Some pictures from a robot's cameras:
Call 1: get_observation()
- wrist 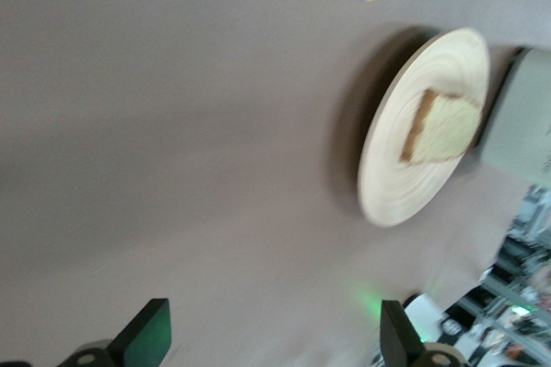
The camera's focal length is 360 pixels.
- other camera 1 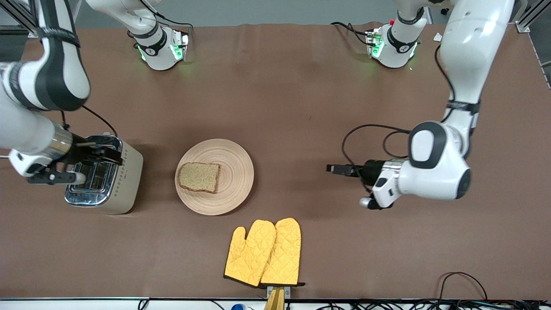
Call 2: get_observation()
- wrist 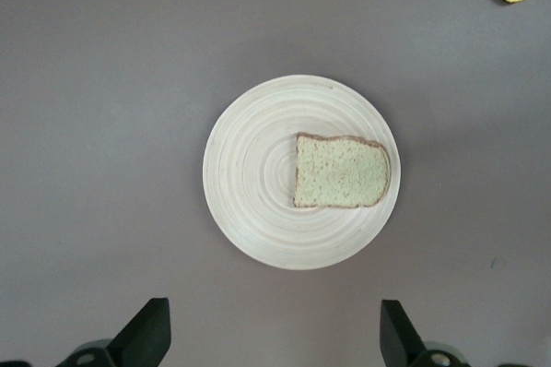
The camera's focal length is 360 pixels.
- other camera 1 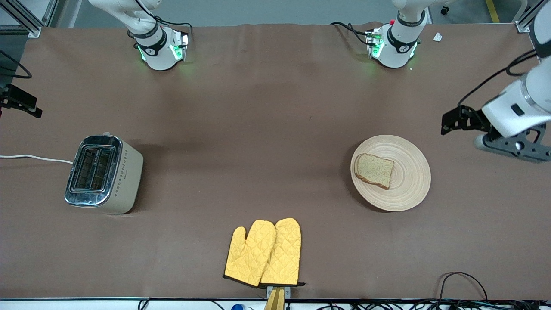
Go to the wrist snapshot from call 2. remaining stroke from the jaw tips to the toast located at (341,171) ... 0.393 meters.
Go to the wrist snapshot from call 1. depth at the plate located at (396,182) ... 0.573 meters.
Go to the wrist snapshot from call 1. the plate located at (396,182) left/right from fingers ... Right: 0.168 meters.
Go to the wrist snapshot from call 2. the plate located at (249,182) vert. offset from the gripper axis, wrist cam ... Up: 0.030 meters.
